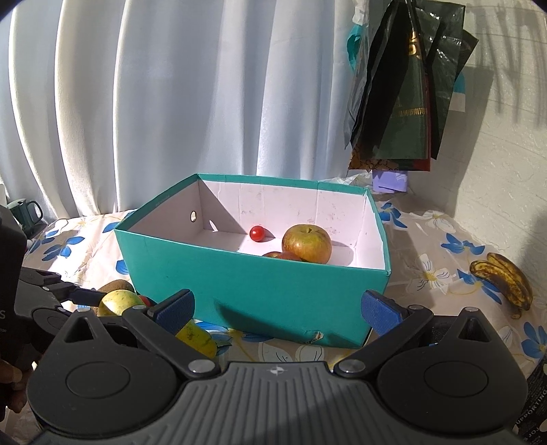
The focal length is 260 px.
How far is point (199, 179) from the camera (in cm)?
42.0
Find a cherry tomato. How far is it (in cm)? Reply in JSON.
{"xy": [257, 233], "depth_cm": 42.6}
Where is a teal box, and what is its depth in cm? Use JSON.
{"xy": [257, 283], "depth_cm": 22.5}
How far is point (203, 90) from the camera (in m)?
0.49
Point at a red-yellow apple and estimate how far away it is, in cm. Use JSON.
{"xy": [307, 243], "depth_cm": 33.6}
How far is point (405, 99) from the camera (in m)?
0.35
